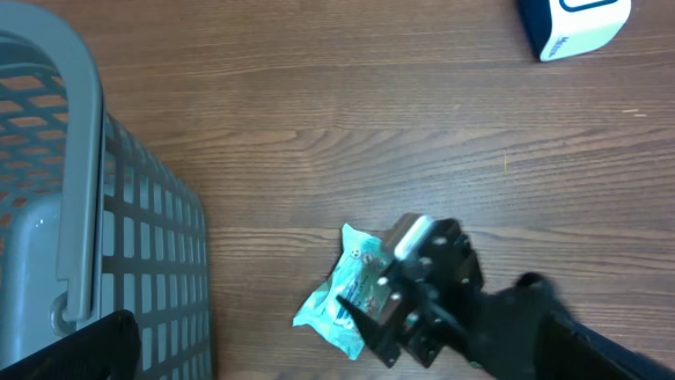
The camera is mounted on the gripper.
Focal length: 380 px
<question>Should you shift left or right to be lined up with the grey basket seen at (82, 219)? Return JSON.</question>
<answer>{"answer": "left"}</answer>
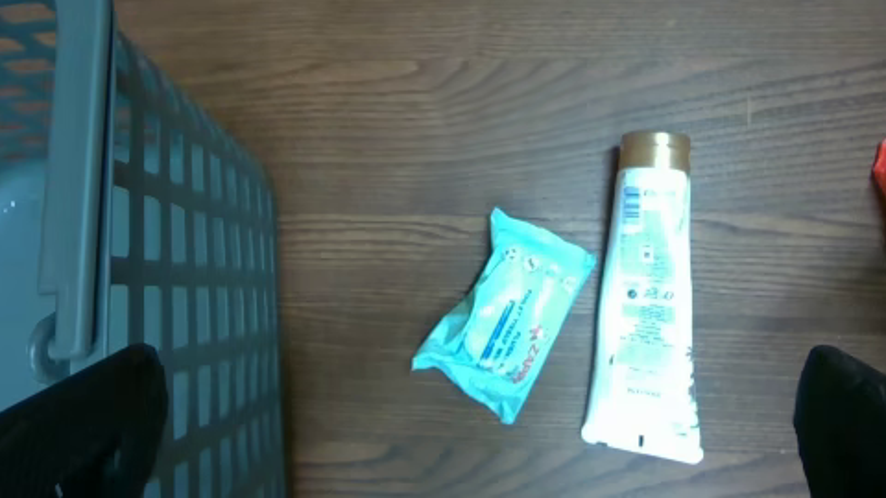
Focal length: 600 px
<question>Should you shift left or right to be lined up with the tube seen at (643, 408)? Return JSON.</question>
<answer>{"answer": "right"}</answer>
